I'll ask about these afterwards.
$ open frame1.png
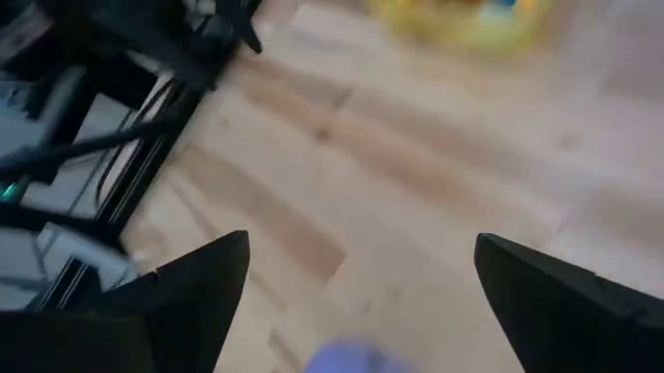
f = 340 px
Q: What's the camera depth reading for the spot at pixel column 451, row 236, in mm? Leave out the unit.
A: 309
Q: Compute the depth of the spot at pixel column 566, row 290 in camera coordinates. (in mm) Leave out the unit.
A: 70
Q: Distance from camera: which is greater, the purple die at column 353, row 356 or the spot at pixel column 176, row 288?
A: purple die at column 353, row 356
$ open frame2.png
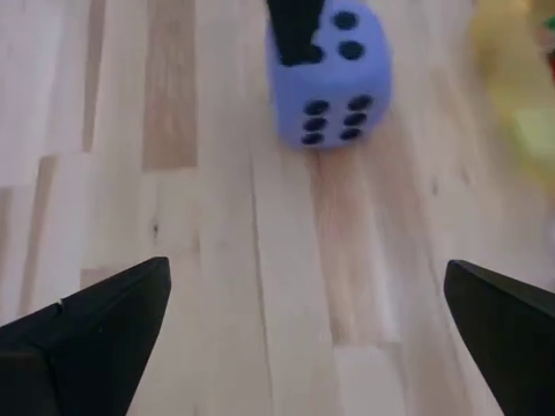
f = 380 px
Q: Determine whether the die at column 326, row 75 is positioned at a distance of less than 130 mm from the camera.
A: No
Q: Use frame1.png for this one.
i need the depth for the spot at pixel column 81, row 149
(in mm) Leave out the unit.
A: 503
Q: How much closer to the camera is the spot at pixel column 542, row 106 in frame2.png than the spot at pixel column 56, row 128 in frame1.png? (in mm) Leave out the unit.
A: 526
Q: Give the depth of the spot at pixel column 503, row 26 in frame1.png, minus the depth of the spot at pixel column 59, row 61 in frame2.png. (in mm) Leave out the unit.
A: -65
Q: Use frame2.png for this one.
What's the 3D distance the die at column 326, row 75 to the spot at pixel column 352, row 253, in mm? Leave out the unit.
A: 124
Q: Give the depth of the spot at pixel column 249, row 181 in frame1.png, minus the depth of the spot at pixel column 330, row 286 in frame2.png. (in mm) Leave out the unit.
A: 204
